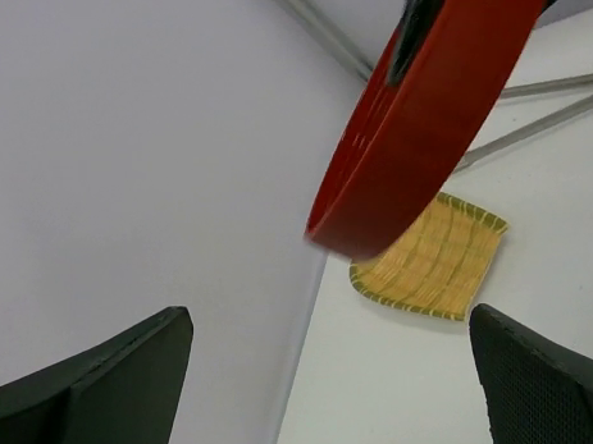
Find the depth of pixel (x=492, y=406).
12.4 cm
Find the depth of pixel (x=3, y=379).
51.8 cm
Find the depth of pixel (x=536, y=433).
9.7 cm
